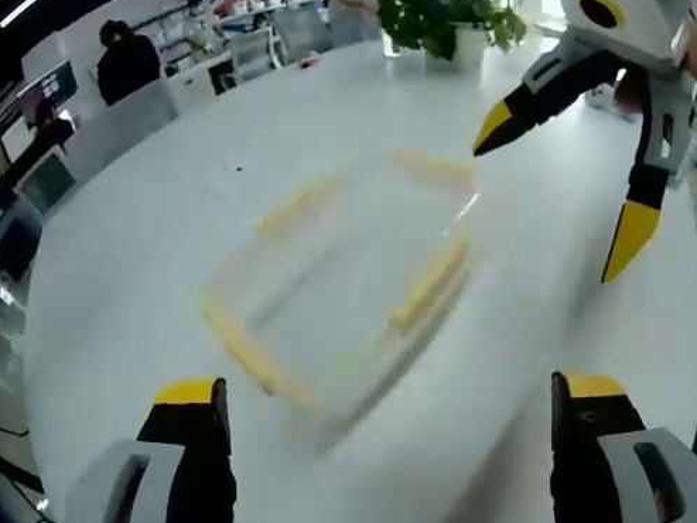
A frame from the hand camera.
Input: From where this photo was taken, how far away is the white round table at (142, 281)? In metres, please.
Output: 0.28 m.
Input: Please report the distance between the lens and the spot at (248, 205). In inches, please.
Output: 13 in.
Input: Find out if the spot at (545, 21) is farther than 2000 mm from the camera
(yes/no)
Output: Yes.
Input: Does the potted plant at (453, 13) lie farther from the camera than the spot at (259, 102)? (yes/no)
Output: No.
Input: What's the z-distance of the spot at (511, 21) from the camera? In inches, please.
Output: 18 in.
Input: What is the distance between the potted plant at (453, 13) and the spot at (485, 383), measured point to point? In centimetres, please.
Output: 68 cm.
